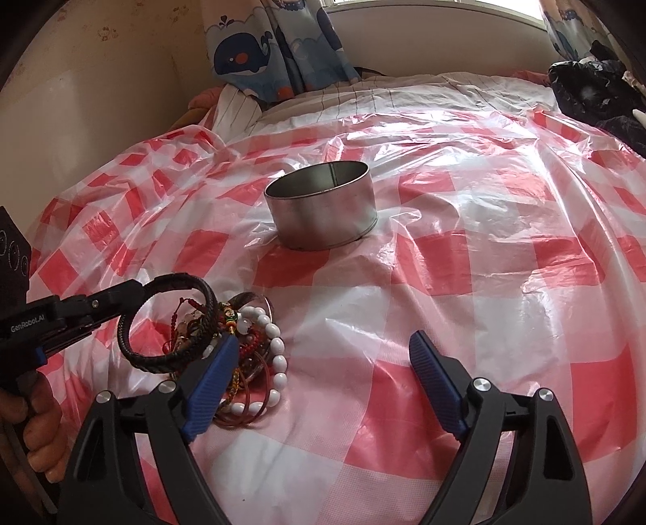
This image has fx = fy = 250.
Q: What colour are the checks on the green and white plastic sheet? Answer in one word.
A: Red
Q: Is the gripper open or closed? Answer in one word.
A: Open
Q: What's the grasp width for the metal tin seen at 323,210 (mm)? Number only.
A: 89
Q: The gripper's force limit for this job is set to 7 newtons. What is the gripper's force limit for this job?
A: The force limit is 7 newtons.
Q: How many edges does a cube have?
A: A cube has 12 edges.
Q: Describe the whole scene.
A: A shiny checked plastic sheet is spread over what looks like a bed, with a round metal ring or tin and a pile of bracelets resting on it. Black gripper jaws with blue pads reach in from the bottom, and a hand is visible at the lower left. Behind them are striped bedding, a window and curtains with a whale pattern.
